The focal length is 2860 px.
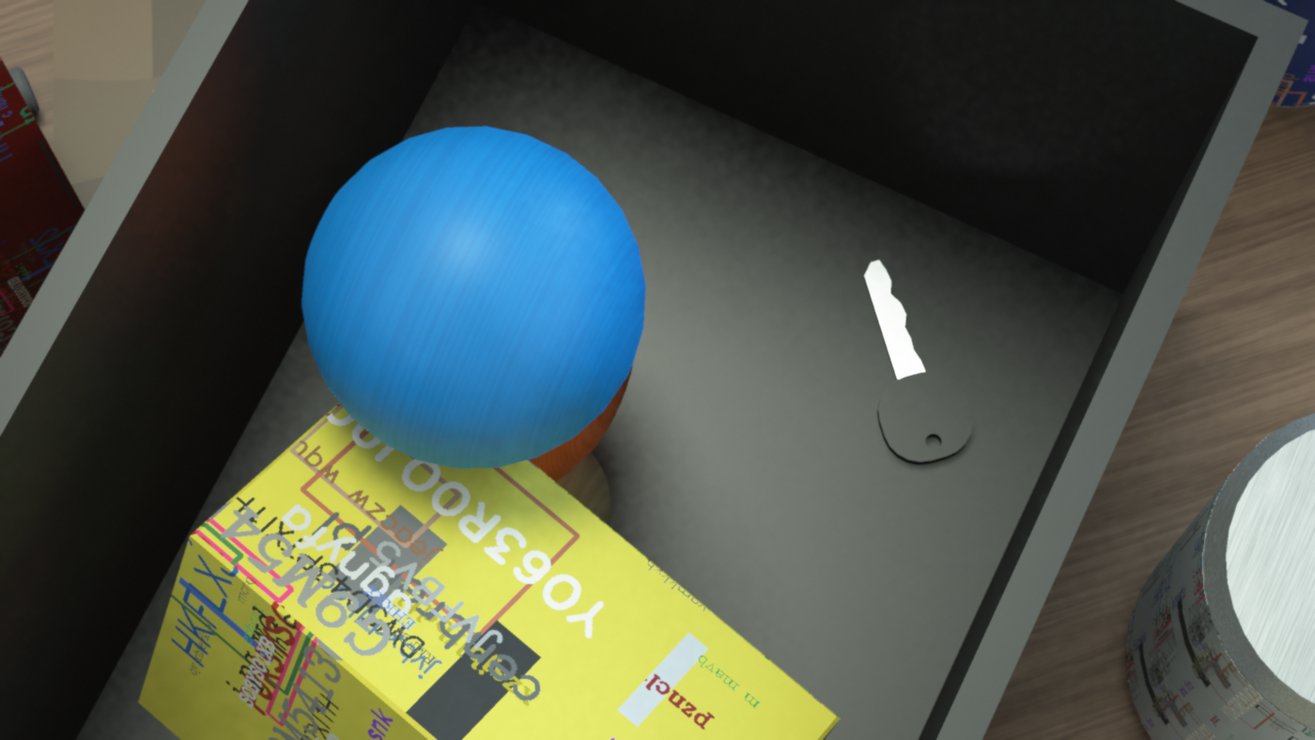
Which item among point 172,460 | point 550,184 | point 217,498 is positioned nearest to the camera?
point 550,184

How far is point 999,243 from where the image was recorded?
0.734 meters

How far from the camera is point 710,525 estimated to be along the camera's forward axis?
71.2cm

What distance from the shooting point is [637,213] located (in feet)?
2.412

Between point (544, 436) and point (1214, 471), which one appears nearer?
point (544, 436)

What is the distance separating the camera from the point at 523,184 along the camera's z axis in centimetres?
54.7

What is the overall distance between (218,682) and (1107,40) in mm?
230

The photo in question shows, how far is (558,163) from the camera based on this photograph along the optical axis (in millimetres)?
557

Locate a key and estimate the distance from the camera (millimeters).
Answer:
(914, 389), 719 millimeters

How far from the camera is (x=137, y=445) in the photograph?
63.5cm

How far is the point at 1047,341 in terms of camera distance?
0.726m

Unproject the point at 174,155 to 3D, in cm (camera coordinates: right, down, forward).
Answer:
(-9.6, -4.3, 56.9)

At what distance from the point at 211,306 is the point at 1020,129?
191mm

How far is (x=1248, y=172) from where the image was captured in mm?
744

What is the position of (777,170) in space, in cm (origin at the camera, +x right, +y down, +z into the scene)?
(3.1, -5.2, 73.9)

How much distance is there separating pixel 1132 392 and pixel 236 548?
178mm

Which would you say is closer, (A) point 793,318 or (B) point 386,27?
(B) point 386,27

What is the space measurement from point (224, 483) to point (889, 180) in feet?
0.608
